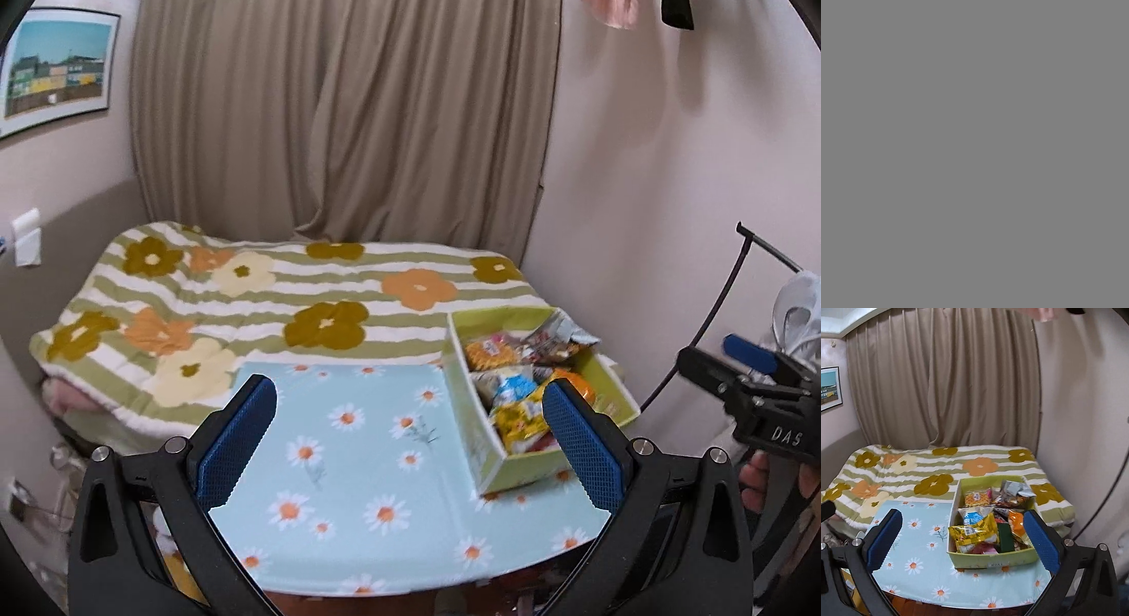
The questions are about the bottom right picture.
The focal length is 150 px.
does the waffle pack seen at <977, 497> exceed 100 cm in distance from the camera no
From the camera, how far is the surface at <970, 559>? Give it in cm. 28.9 cm
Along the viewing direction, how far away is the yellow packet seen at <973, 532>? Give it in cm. 30.7 cm
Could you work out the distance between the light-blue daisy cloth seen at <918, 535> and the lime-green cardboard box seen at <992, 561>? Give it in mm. 292 mm
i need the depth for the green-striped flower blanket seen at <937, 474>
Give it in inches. 44.2 in
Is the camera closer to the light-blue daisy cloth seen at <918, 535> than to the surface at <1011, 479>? yes
